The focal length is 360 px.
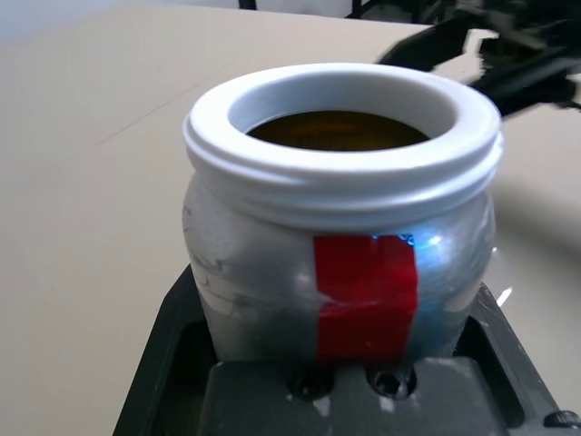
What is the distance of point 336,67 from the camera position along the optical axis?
89mm

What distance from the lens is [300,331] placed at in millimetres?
62

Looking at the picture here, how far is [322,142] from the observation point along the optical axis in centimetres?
9.6

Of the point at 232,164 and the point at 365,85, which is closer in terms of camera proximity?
the point at 232,164

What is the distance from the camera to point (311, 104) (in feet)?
0.30

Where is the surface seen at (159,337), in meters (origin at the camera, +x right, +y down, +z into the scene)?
(-0.029, 0.025, 0.077)

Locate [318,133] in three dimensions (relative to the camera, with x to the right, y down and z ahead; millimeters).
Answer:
(6, -23, 95)

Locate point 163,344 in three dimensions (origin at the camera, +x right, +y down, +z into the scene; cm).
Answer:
(-2.8, 2.6, 7.5)

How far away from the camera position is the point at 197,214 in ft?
0.23

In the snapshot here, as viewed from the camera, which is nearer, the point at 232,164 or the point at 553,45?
the point at 232,164

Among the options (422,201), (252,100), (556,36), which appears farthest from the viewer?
(556,36)

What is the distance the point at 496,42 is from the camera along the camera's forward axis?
24.0 centimetres

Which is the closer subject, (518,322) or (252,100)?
(252,100)

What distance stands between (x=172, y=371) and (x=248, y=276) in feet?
0.09

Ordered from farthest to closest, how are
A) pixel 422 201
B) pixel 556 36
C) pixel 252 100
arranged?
pixel 556 36 > pixel 252 100 > pixel 422 201

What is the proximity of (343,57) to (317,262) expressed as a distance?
0.62 metres

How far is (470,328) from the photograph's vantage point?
0.266ft

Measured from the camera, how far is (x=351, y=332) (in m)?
0.06

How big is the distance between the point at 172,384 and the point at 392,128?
77 mm

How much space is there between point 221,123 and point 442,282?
49 mm

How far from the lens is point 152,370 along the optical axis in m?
0.07

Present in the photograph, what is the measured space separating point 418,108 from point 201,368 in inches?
3.11

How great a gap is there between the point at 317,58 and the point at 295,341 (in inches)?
24.70
